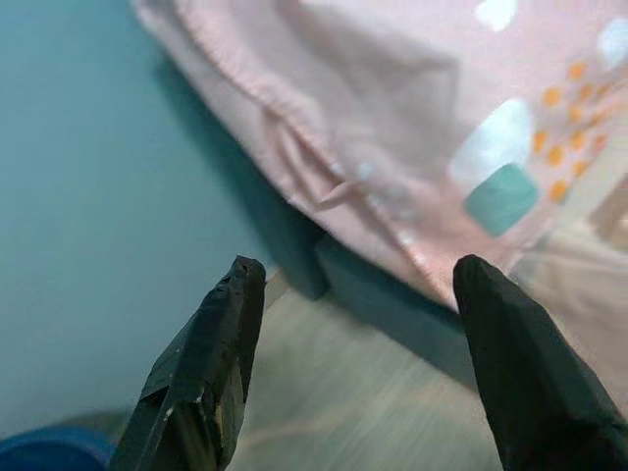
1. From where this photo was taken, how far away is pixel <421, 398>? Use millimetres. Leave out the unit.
644
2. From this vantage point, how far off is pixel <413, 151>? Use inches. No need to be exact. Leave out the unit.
11
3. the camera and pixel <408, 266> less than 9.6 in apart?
No.
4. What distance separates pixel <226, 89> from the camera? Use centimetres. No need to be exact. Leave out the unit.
32
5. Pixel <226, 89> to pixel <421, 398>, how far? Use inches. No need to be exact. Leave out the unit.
22
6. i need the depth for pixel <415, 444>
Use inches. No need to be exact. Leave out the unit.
24
